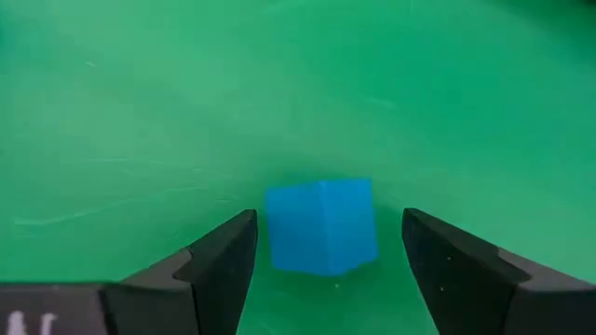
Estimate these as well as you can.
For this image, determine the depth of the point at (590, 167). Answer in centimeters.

11.5 cm.

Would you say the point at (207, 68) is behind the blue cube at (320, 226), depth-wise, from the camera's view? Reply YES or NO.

YES

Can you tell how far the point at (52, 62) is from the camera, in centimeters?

It's roughly 12.0 cm from the lens.

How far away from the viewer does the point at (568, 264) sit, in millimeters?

Its depth is about 111 mm.

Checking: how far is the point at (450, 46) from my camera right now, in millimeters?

Somewhere near 121 mm.

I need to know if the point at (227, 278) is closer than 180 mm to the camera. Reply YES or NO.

YES

